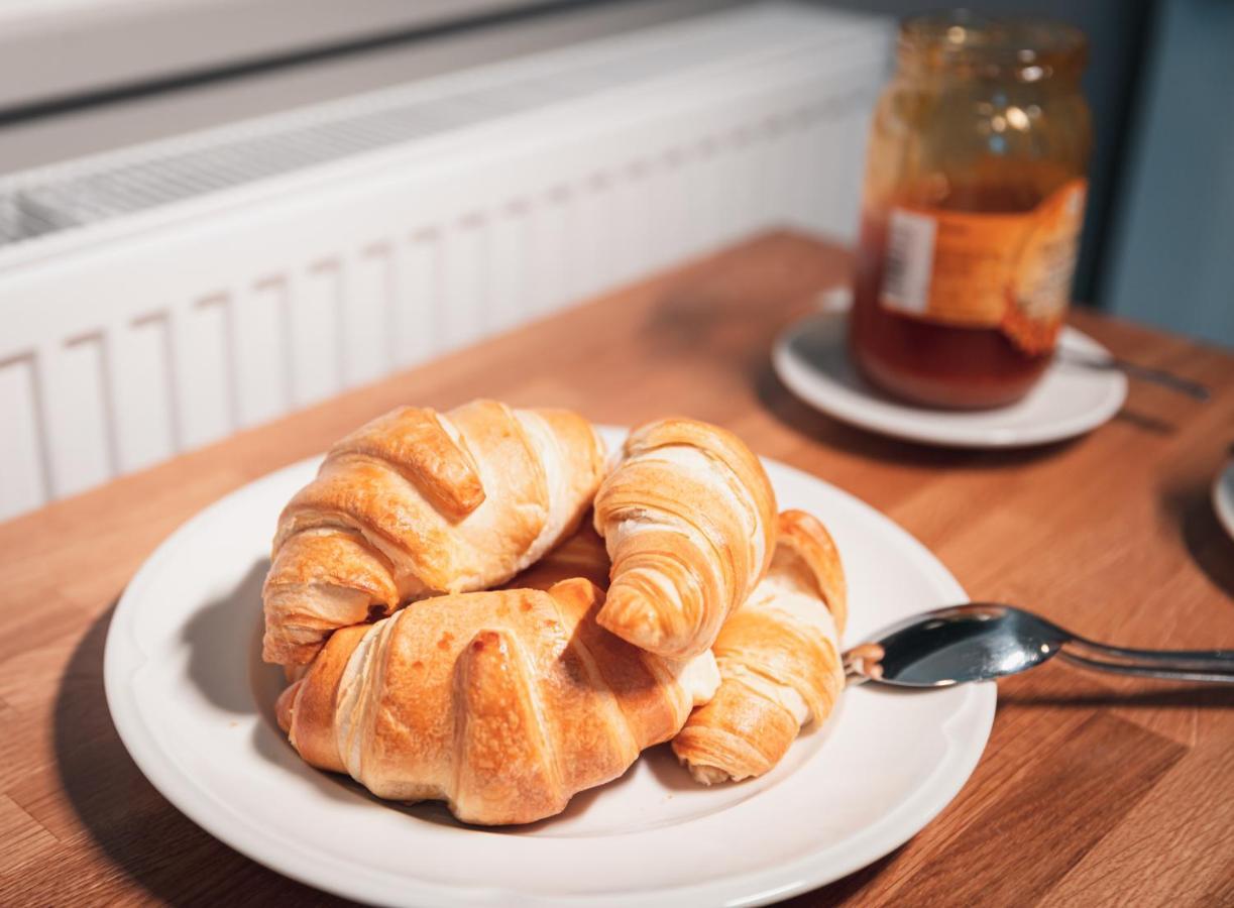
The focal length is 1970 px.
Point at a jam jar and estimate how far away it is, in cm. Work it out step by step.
Pixel: (972, 209)
Edge pixels: (938, 405), (1001, 20)
Span in pixels = √((1001 − 938)² + (405 − 20)²) = 390 px
Actual span ≈ 14.5 cm
Depth = focal length × actual span ÷ span in pixels = 1970 × 14.5 ÷ 390 = 73.2 cm
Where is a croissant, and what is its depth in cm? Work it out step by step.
Pixel: (488, 701)
Edge pixels: (277, 712), (718, 682)
Span in pixels = √((718 − 277)² + (712 − 682)²) = 442 px
Actual span ≈ 12.0 cm
Depth = focal length × actual span ÷ span in pixels = 1970 × 12.0 ÷ 442 = 53.5 cm
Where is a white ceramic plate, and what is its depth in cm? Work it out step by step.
Pixel: (985, 428)
Edge pixels: (778, 374), (1116, 411)
Span in pixels = √((1116 − 778)² + (411 − 374)²) = 340 px
Actual span ≈ 13.3 cm
Depth = focal length × actual span ÷ span in pixels = 1970 × 13.3 ÷ 340 = 77.1 cm
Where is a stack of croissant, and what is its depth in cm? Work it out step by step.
Pixel: (544, 607)
Edge pixels: (268, 607), (846, 607)
Span in pixels = 846 − 268 = 578 px
Actual span ≈ 16.2 cm
Depth = focal length × actual span ÷ span in pixels = 1970 × 16.2 ÷ 578 = 55.2 cm
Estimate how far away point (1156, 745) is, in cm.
60.1
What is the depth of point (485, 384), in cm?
79.3
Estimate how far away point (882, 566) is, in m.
0.637
